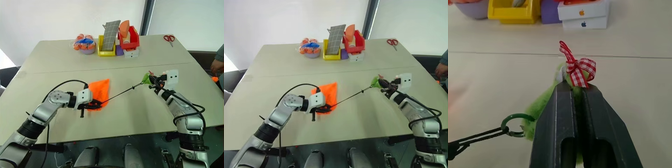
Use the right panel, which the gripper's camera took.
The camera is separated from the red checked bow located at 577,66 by 8.4 cm.
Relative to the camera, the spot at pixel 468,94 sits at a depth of 26.0 cm.
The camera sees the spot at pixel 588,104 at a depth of 7.1 cm.
